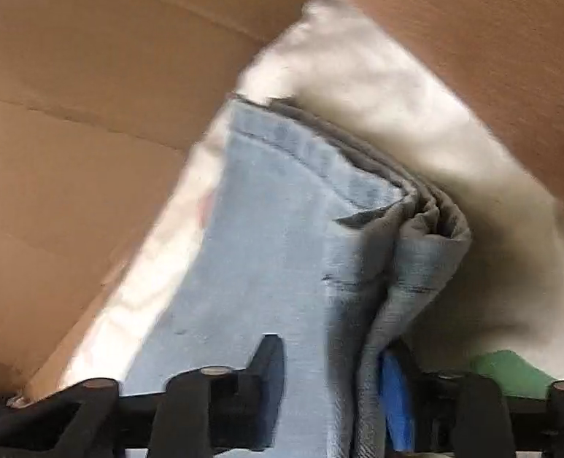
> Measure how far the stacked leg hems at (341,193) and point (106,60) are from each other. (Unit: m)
0.224 meters
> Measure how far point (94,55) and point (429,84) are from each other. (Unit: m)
0.241 meters
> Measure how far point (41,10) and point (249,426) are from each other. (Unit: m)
0.310 meters
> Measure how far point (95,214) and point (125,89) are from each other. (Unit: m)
0.159 meters
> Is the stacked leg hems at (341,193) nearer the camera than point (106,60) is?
Yes
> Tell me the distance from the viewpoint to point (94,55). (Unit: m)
0.347 meters
